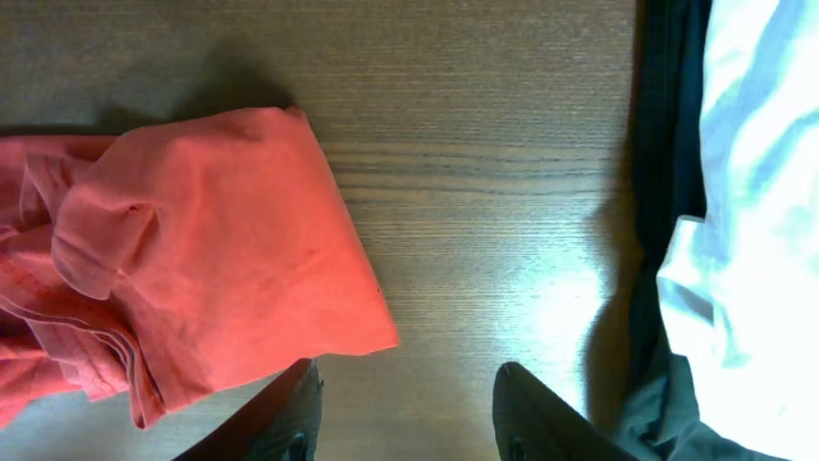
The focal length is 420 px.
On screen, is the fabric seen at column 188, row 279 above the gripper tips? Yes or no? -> Yes
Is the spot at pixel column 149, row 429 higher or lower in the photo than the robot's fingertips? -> Lower
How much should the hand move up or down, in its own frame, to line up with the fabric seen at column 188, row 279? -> 1.6 inches down
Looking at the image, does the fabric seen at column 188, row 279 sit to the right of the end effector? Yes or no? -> No
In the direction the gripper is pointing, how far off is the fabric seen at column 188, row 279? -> About 4.3 inches
